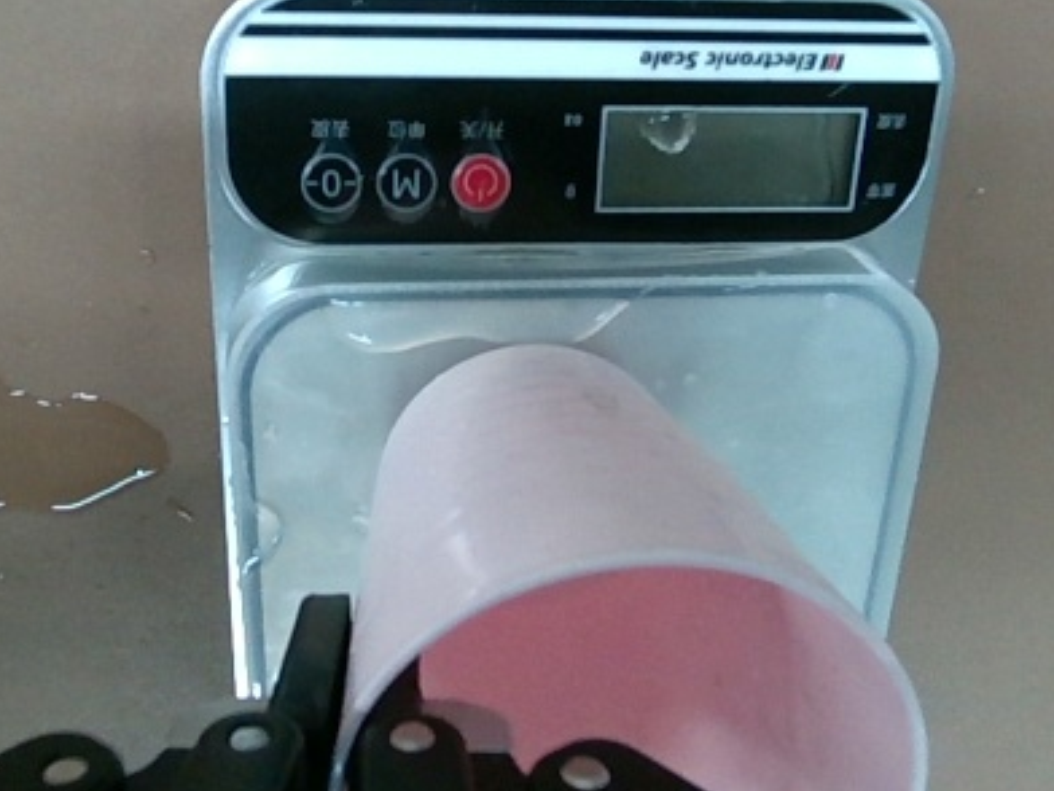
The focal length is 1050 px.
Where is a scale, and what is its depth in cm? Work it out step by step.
Location: (662, 176)
Edge pixels: (217, 340), (920, 304)
Apparent size = √((920 − 217)² + (340 − 304)²) = 704 px
Actual size ≈ 14.0 cm
Distance = focal length × actual size / apparent size = 1050 × 14.0 / 704 = 20.9 cm
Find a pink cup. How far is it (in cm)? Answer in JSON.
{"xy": [549, 458], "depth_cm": 14.6}
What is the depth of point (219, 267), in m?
0.21
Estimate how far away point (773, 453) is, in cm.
21.1
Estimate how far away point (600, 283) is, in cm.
20.0
